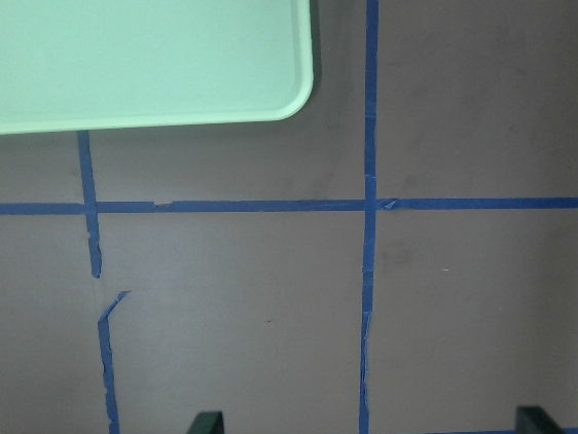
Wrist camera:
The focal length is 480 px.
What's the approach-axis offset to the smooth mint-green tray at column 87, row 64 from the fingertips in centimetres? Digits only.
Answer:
24.0
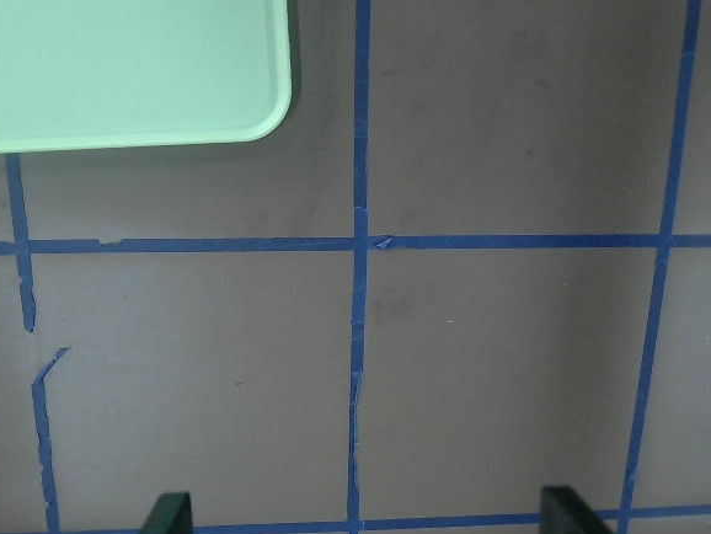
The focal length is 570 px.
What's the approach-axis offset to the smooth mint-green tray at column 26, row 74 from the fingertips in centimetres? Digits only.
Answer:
23.6
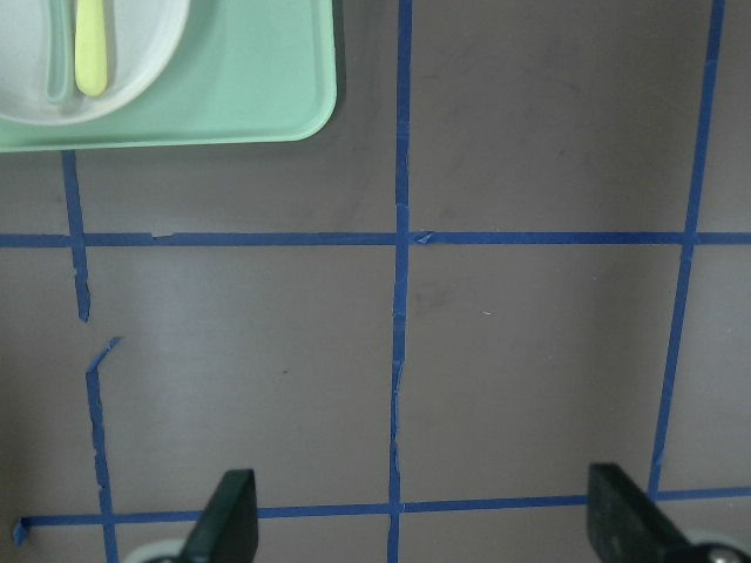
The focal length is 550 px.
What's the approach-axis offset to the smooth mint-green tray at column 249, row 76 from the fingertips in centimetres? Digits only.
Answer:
24.4
